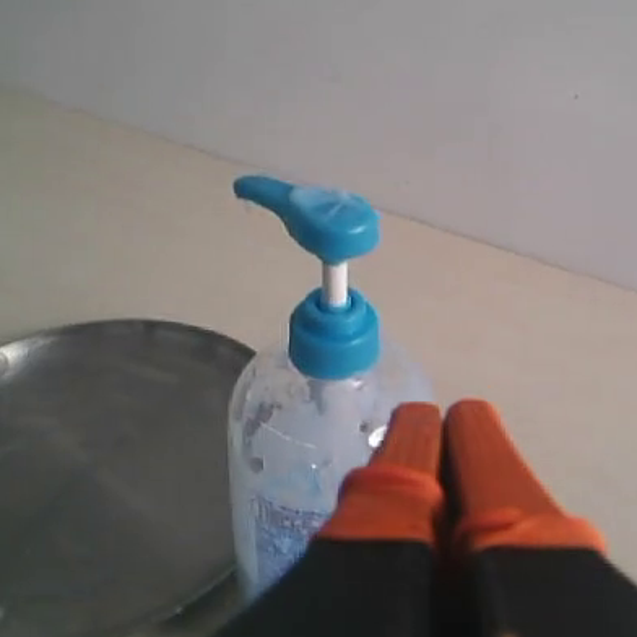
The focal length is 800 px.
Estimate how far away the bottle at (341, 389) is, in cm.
32.8
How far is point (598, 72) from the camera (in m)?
0.626
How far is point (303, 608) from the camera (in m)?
0.068
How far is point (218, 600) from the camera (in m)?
0.431
